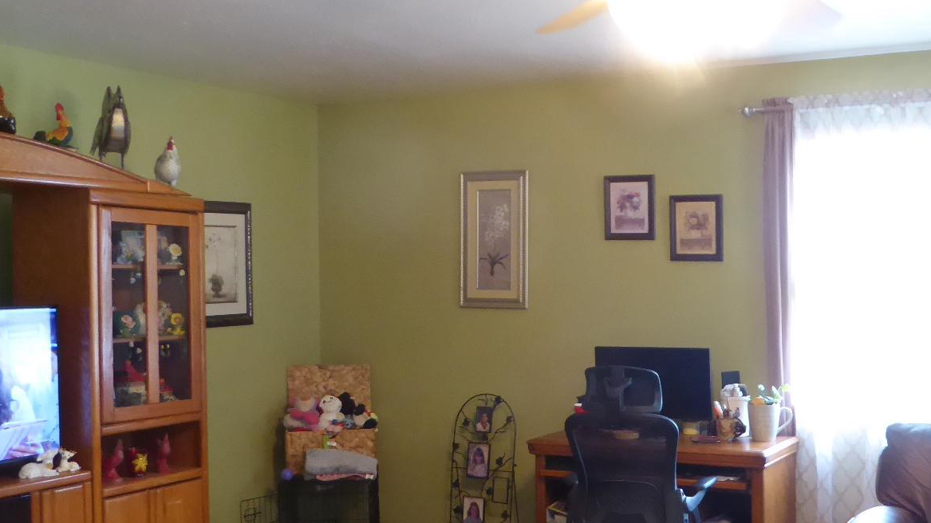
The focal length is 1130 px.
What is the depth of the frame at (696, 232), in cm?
523.6
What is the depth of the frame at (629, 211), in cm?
538.4
